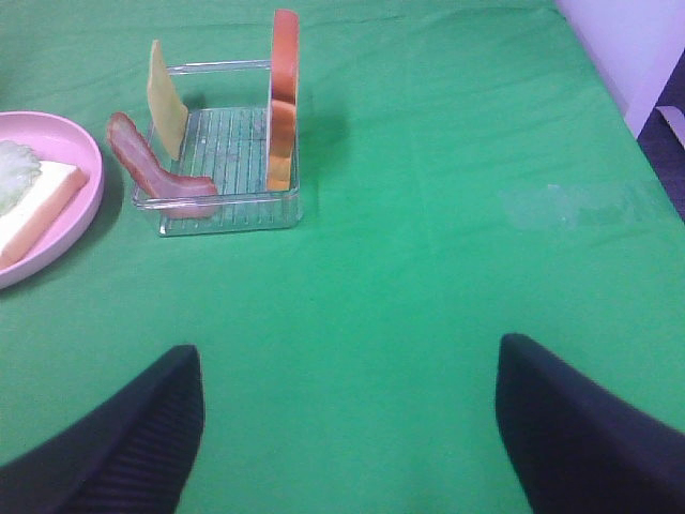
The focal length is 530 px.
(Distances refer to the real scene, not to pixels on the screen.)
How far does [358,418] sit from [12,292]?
11.27 inches

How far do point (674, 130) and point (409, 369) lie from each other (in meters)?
0.438

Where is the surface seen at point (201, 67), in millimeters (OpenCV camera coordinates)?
(-142, -172, 542)

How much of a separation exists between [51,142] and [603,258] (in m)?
0.507

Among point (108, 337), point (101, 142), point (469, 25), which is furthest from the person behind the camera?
point (469, 25)

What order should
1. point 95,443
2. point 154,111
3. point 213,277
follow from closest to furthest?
point 95,443
point 213,277
point 154,111

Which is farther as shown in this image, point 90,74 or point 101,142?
point 90,74

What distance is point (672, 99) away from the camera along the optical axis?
0.594m

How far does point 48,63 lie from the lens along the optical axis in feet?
2.005

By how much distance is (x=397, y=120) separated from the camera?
546 millimetres

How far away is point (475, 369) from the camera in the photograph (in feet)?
1.231

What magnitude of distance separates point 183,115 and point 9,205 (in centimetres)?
17.9

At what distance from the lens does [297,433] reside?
1.148ft

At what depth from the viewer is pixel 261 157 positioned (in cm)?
51.4

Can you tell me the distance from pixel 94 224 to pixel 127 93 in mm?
182

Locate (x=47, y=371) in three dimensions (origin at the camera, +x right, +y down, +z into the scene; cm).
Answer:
(-20.8, 9.3, 38.1)

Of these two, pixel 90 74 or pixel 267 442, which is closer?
pixel 267 442

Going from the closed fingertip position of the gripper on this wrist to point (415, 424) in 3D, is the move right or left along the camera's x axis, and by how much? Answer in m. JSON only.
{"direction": "right", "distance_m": 0.048}

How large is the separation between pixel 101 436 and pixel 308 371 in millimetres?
304

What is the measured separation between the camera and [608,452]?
0.076 m

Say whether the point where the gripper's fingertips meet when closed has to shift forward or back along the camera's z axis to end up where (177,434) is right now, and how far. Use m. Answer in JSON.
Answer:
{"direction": "back", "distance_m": 0.018}

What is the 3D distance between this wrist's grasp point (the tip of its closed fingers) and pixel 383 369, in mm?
265

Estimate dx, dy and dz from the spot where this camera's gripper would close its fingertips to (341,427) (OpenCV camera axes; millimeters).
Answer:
(-1, 93, 231)

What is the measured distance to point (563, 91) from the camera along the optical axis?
0.571 metres

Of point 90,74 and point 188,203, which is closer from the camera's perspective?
point 188,203

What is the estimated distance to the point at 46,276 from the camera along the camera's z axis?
0.431m

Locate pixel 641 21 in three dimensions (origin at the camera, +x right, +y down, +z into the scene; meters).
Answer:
(0.309, -0.224, 0.560)
